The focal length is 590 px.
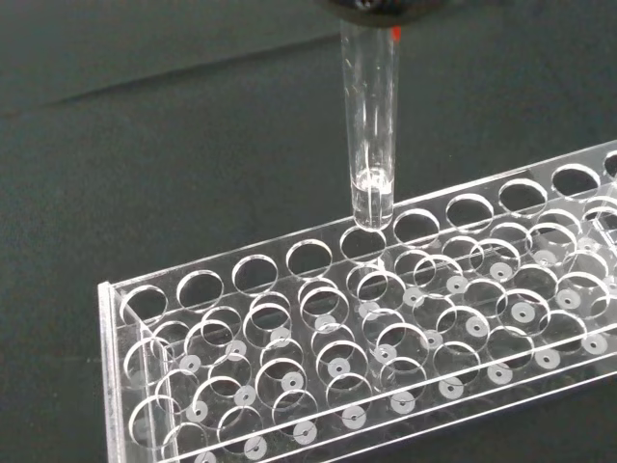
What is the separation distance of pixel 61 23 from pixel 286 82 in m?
0.210

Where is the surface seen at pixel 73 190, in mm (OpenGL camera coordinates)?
(-153, 27, -384)

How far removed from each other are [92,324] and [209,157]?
5.05 inches

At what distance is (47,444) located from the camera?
0.293 m

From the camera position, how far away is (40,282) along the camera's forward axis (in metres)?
0.347

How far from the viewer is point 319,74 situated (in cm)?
41.8

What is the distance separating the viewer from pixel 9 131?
1.385 feet

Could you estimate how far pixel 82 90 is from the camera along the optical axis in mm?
438

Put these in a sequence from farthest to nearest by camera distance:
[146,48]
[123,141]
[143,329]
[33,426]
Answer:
[146,48] > [123,141] > [33,426] > [143,329]

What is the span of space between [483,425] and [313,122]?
21.5 centimetres

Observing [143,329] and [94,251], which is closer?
[143,329]

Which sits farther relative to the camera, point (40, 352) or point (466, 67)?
point (466, 67)

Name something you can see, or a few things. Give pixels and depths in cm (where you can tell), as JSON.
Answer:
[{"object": "rack", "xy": [114, 346], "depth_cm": 23.8}, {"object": "tube", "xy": [371, 125]}]

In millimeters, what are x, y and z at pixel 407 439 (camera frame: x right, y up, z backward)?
(44, -96, -274)

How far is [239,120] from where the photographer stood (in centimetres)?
40.2

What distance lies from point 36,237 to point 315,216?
17.3 cm

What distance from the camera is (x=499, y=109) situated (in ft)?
1.245

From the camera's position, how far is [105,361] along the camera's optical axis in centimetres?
23.4
